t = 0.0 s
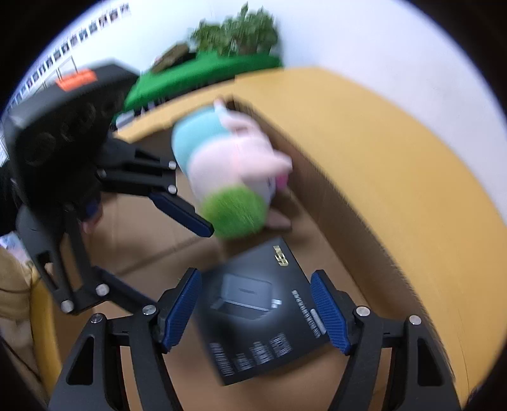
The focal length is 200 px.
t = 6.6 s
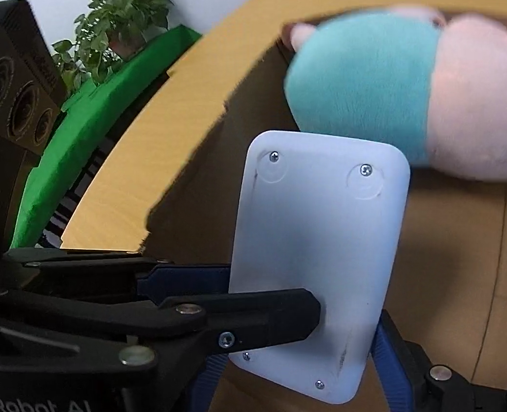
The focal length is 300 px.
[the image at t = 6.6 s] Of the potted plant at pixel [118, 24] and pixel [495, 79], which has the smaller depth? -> pixel [495, 79]
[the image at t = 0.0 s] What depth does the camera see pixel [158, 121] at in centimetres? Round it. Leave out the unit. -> 46
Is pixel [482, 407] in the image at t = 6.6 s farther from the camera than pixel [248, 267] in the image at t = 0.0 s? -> no
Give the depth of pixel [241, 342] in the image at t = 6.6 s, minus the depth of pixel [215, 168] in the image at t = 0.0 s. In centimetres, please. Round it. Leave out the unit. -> -10
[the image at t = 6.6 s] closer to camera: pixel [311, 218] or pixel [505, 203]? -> pixel [311, 218]
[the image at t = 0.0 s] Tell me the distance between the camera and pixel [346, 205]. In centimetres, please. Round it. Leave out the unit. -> 16
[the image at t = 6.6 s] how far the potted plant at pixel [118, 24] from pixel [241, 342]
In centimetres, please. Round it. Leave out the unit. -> 108
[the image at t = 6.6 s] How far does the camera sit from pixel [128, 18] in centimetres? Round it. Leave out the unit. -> 82
